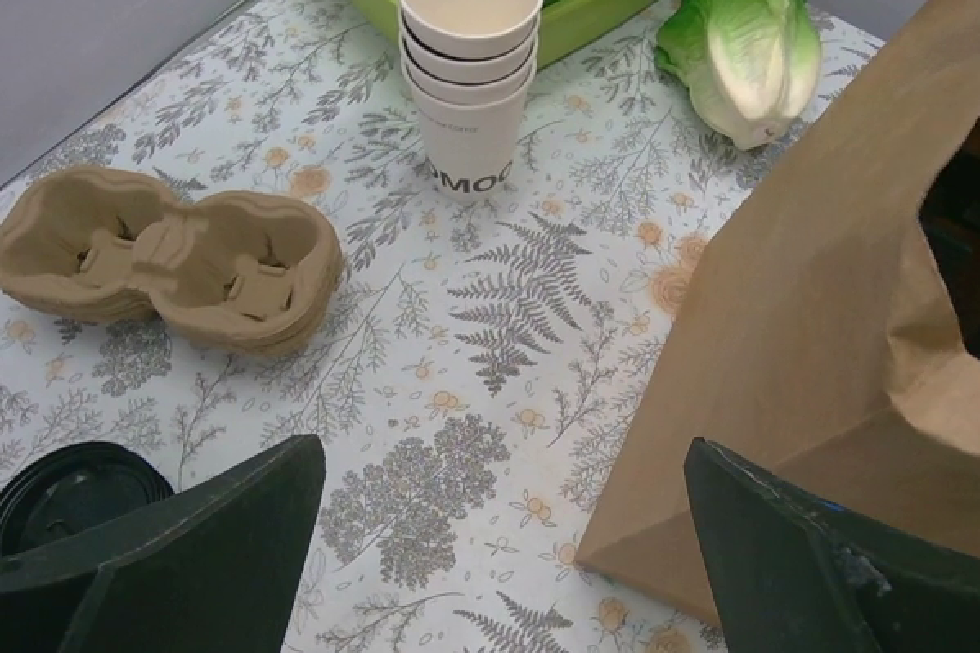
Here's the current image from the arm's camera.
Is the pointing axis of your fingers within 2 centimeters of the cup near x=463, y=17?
no
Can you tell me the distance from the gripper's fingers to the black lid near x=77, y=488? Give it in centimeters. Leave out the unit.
34.1
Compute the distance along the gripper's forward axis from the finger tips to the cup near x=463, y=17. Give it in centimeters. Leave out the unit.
31.3
